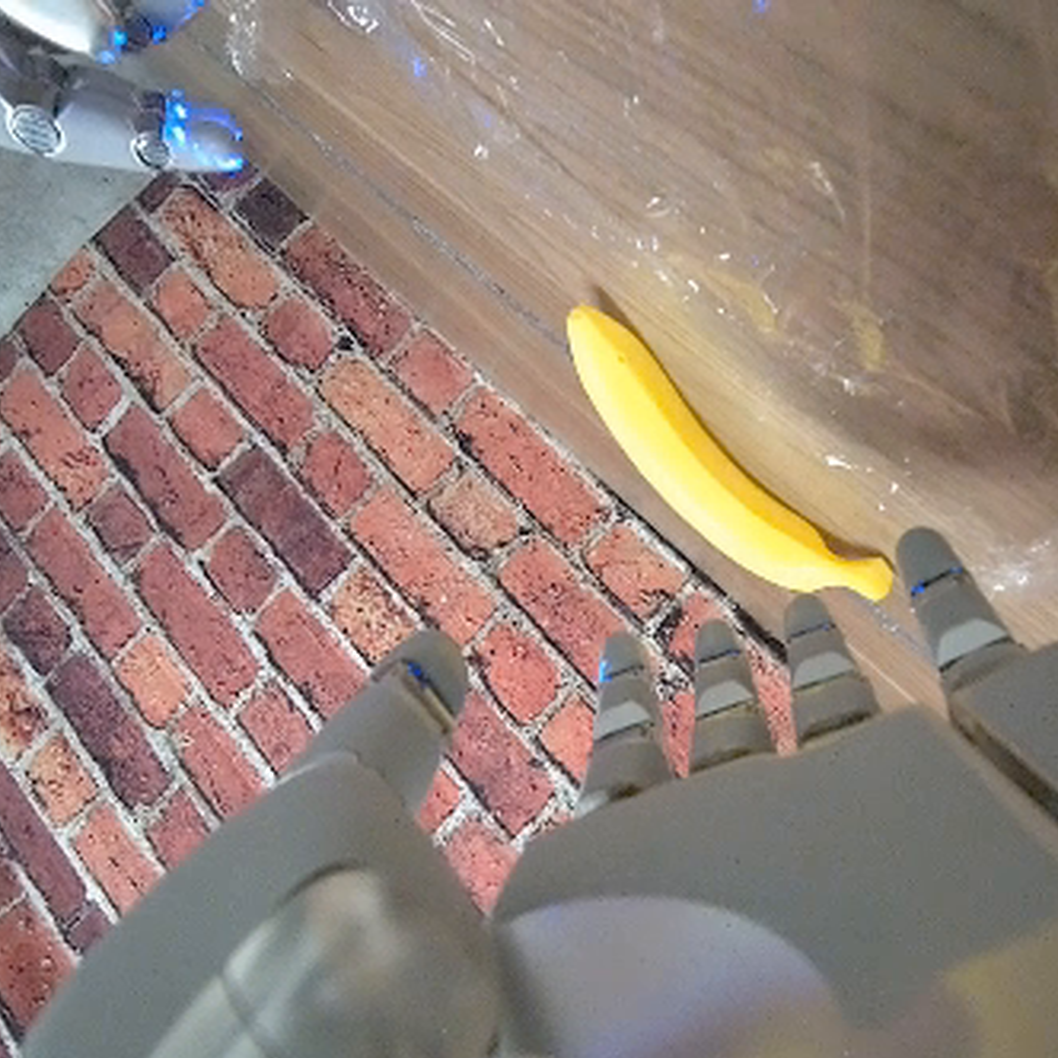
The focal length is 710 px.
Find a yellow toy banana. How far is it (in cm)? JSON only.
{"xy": [715, 470], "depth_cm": 33.5}
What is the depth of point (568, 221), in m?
0.274
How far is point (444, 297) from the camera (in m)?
0.571
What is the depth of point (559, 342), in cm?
41.4
